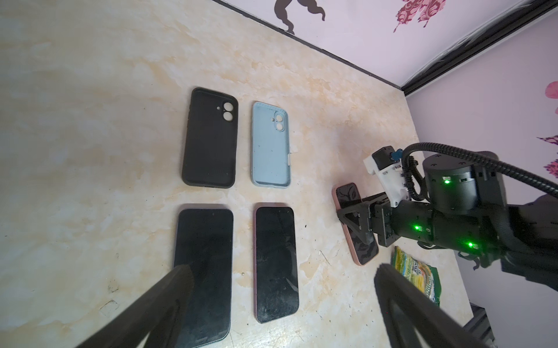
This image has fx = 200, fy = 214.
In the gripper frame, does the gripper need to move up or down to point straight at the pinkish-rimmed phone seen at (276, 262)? Down.
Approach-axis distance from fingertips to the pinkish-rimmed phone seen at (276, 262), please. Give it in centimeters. 14.2 cm.
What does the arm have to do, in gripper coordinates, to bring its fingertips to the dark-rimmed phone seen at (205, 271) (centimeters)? 9.5 cm to the left; 13.4 cm down; 10.3 cm forward.
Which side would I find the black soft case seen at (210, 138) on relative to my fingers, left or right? Left.
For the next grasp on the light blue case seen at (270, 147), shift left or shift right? Left.
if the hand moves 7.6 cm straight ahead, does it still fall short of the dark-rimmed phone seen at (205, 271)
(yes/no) Yes.
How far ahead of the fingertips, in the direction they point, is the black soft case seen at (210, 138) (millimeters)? 226 mm.
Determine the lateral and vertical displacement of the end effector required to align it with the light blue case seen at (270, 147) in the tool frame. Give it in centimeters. 1.6 cm to the left; 4.4 cm down.
